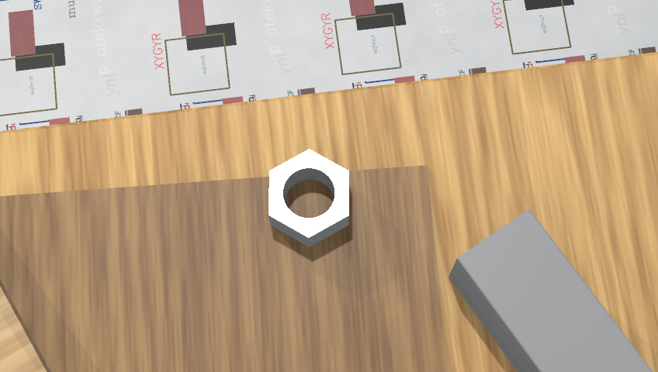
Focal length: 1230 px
The spot at (341, 294) lies at a distance from the nut at (303, 171) of about 5 centimeters.
Looking through the camera, the spot at (341, 294) is about 50 centimeters away.
A string stretched from the spot at (497, 332) to the spot at (474, 263) would measure 3 centimeters.
